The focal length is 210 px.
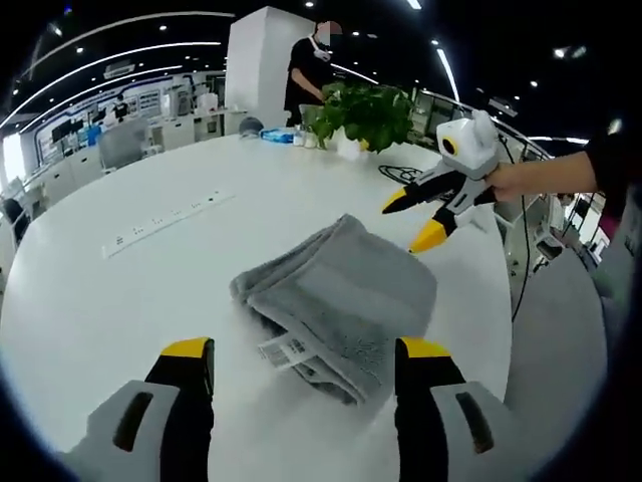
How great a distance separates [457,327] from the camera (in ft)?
0.713

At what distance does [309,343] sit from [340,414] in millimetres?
76

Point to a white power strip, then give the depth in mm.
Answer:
[166,221], 311 mm

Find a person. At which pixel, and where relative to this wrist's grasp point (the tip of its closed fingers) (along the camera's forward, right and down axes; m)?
(306, 70), offset (1.077, -0.058, -1.356)

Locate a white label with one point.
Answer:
(285, 349)

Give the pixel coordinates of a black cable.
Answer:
[401,173]

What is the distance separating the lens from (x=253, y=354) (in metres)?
0.174

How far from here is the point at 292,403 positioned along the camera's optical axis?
0.471ft

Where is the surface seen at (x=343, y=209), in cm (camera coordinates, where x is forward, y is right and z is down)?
(40.5, 5.6, -6.9)

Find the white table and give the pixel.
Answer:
(121,301)

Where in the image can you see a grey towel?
[336,295]

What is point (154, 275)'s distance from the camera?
22.1 cm

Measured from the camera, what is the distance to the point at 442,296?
0.847 ft

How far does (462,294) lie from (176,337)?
1.258 feet

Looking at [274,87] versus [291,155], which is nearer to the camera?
[291,155]

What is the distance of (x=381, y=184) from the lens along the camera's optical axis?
0.554m

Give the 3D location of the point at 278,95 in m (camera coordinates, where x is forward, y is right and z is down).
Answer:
(2.646, -0.554, -2.279)

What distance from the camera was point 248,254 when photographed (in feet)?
0.914

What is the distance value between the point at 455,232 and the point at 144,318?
1.911 feet

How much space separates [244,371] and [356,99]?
0.710 meters

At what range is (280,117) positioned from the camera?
2881mm

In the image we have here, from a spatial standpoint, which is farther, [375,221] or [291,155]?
[291,155]

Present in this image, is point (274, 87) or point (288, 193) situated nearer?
point (288, 193)
